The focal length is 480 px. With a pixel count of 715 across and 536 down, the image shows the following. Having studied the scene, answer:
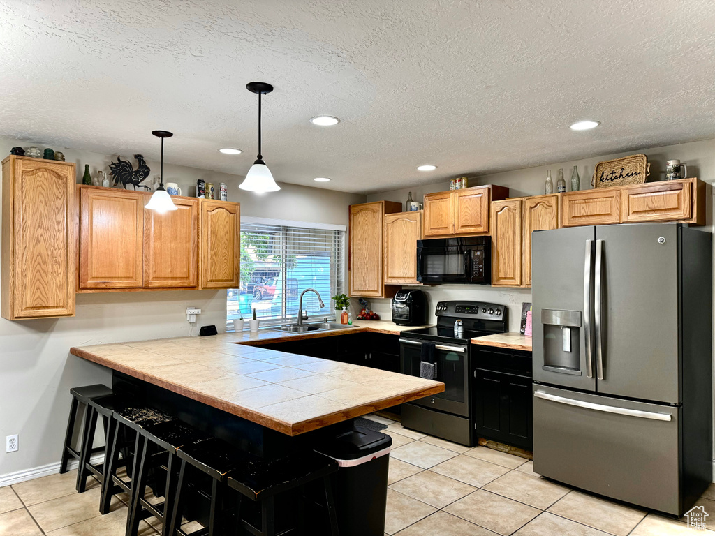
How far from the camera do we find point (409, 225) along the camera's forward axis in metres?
4.99

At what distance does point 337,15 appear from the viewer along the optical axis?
172 centimetres

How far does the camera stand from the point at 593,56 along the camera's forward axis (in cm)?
203

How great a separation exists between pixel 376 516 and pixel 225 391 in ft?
3.12

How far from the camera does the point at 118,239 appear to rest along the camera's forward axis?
11.6ft

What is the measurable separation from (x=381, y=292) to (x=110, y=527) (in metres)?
3.28

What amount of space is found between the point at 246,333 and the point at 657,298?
3.22 m

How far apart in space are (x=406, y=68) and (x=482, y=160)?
1.97m

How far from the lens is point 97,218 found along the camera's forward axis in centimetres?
344

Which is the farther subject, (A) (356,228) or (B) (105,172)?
(A) (356,228)

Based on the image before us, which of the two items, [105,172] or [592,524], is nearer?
[592,524]

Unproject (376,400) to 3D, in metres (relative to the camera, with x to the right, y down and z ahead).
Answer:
(0.08, 0.57, 2.06)

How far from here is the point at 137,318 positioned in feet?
12.8

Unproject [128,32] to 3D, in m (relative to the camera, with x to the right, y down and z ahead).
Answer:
(-0.87, -0.90, 1.83)

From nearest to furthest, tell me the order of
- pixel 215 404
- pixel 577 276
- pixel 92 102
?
1. pixel 215 404
2. pixel 92 102
3. pixel 577 276

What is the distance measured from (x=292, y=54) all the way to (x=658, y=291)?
245cm

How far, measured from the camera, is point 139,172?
12.4 feet

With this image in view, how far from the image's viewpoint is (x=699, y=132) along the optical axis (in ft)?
10.4

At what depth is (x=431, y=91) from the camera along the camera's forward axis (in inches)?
96.0

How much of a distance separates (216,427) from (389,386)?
38.2 inches

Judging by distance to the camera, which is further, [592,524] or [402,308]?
[402,308]

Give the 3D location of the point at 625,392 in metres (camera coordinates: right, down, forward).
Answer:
(1.65, 0.77, 2.96)

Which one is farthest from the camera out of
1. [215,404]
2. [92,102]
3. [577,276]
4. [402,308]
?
[402,308]
